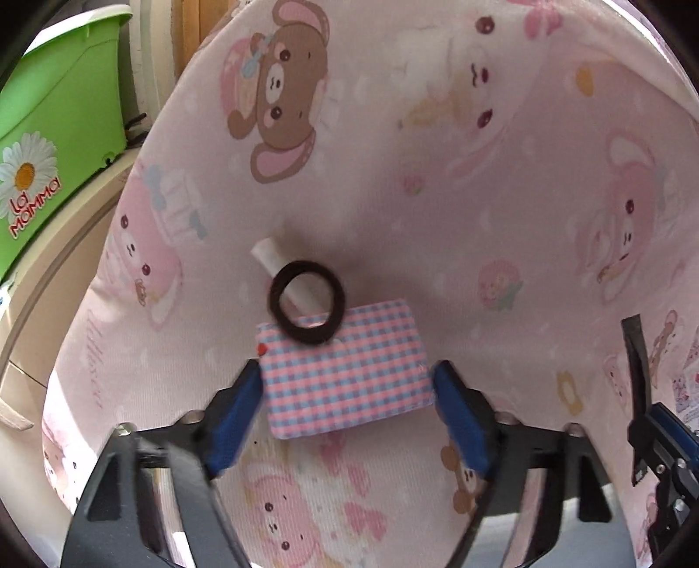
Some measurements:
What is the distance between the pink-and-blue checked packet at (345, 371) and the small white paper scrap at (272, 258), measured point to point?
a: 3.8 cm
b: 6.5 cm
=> b
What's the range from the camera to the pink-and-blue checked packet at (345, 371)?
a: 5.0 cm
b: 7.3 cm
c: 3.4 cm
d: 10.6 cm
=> d
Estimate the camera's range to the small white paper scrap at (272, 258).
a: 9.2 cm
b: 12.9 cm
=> b
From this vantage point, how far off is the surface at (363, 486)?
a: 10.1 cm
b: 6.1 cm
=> a
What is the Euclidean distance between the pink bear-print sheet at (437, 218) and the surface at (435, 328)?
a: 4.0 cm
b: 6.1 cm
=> b
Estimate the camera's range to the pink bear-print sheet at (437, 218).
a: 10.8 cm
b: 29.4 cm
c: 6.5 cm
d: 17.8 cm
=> a
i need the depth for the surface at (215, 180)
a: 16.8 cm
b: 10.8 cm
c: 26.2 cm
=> b
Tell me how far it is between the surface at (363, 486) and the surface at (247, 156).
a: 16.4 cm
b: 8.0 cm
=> a
